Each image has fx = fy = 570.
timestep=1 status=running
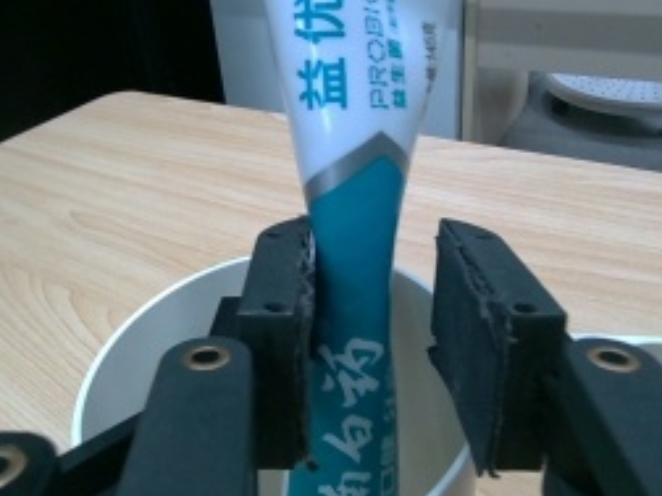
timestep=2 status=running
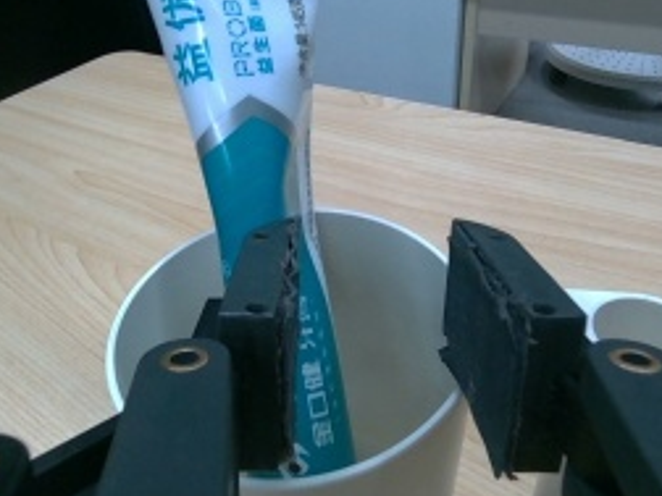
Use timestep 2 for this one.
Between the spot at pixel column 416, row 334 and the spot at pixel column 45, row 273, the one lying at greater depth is the spot at pixel column 45, row 273.
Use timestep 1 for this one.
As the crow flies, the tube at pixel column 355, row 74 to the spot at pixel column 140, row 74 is 1474 mm.
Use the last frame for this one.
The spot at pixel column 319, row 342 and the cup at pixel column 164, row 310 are 44 mm apart.
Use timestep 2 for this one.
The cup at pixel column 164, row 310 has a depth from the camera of 131 mm.
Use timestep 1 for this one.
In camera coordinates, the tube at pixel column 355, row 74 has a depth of 90 mm.
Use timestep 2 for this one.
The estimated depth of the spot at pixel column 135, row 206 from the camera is 336 mm.
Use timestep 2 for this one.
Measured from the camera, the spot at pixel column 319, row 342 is 106 mm away.
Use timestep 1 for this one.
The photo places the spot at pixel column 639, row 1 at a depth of 1134 mm.
